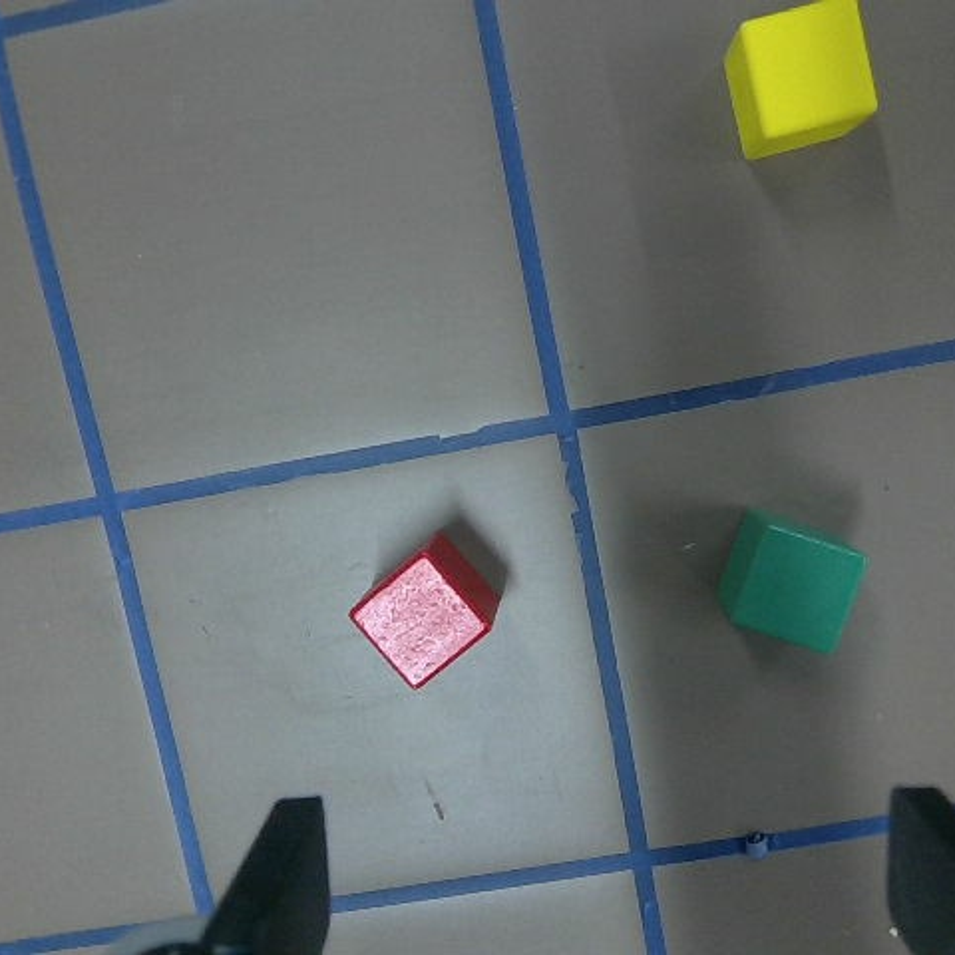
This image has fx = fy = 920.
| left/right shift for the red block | 0.058 m to the left. |
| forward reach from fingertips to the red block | 0.257 m. |
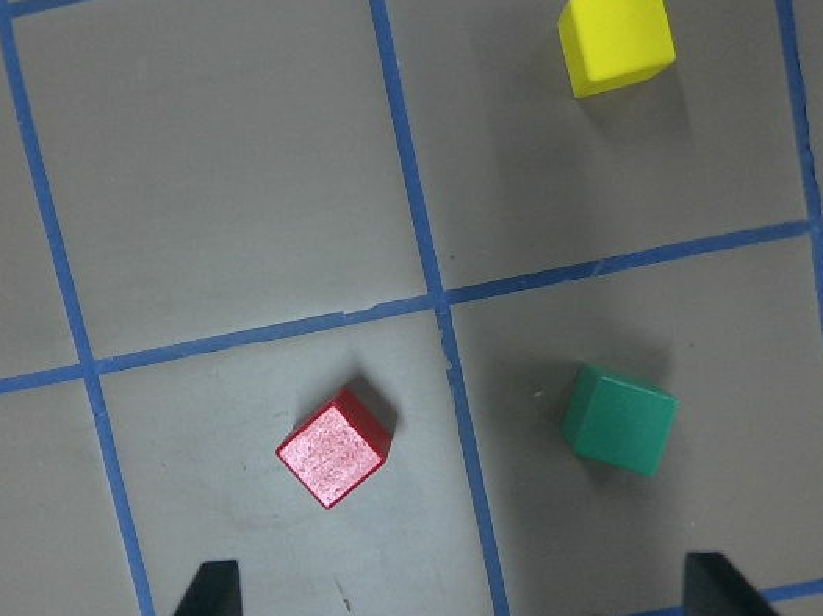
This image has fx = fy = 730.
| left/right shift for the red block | 0.050 m to the left. |
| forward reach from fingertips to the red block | 0.261 m. |
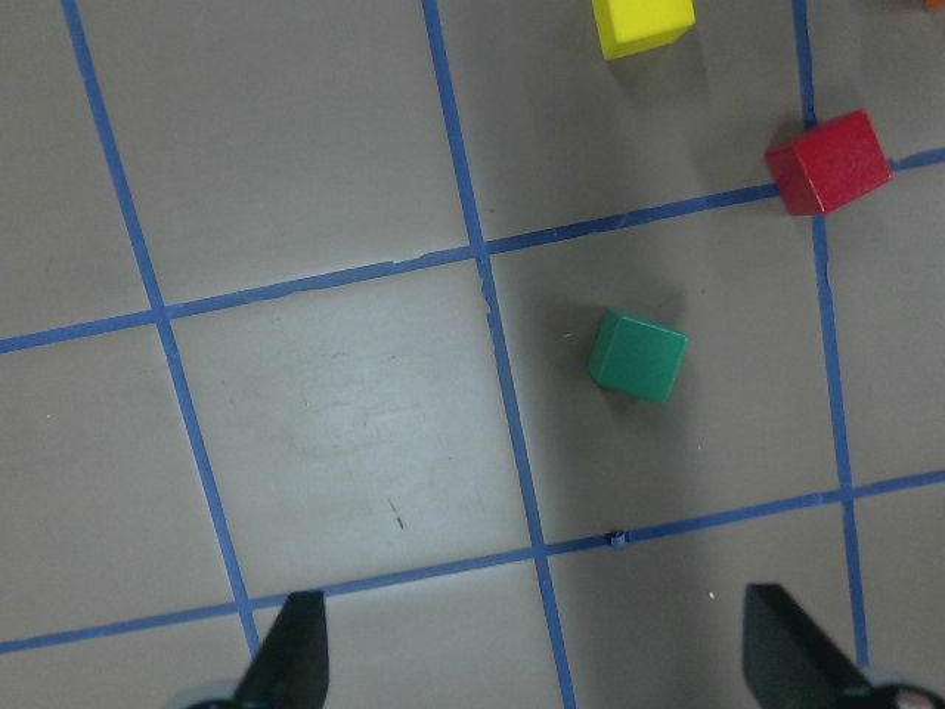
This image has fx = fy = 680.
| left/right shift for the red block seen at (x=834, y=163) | 0.209 m to the right. |
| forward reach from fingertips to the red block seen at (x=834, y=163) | 0.286 m. |
